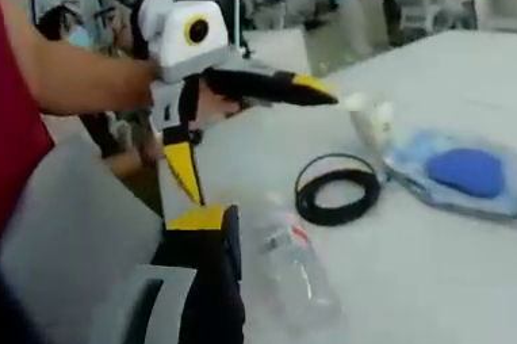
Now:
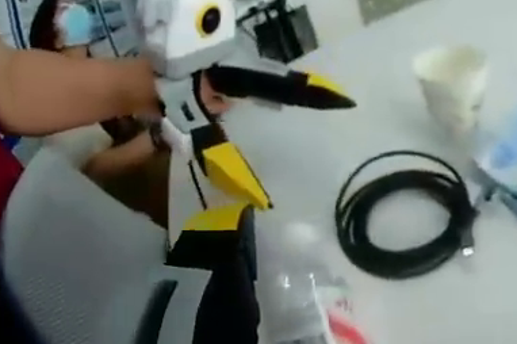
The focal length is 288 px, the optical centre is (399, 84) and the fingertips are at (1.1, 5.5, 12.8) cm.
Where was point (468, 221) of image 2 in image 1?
[376, 190]
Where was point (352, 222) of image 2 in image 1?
[305, 199]
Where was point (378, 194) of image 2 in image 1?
[321, 181]
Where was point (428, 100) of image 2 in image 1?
[355, 126]
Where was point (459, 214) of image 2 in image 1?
[371, 187]
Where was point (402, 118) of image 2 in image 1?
[337, 136]
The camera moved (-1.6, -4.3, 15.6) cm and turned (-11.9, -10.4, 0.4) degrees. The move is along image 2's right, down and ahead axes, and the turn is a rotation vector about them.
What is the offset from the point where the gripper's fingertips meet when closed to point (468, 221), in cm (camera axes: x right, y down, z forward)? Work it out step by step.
Match in image 1: (376, 190)
Lens distortion: significant, but it mostly cancels in the depth
Corrected for the turn = (376, 190) rotated by (11.9, 10.4, -0.4) degrees = (429, 126)
Parallax in y = 126 - 221 = -95 px
Pixels from centre = 126 - 84 = 42 px
Depth = (focal length × move down - pixels from centre × move ahead) / parallax = (288 × (-4.3) - 42 × 15.6) / (-95) = (-1238.4 - 655.2) / (-95) = -1893.6 / (-95) = 19.9 cm
Right of the camera ≈ 5.4 cm
Down from the camera ≈ 10.5 cm
Offset = (right, down, depth) - fingertips = (5.4, 10.5, 19.9) - (1.1, 5.5, 12.8) = (4.3, 5.0, 7.1) cm
Between the fingers? no
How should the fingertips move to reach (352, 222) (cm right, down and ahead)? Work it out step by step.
Match in image 1: (305, 199)
Lens distortion: significant, but it mostly cancels in the depth
Corrected for the turn = (305, 199) rotated by (11.9, 10.4, -0.4) degrees = (364, 131)
Parallax in y = 131 - 222 = -91 px
Pixels from centre = 131 - 84 = 47 px
Depth = (focal length × move down - pixels from centre × move ahead) / parallax = (288 × (-4.3) - 47 × 15.6) / (-91) = (-1238.4 - 733.2) / (-91) = -1971.6 / (-91) = 21.7 cm
Right of the camera ≈ -3.9 cm
Down from the camera ≈ 11.6 cm
Offset = (right, down, depth) - fingertips = (-3.9, 11.6, 21.7) - (1.1, 5.5, 12.8) = (-5.0, 6.1, 8.9) cm
Between the fingers? no
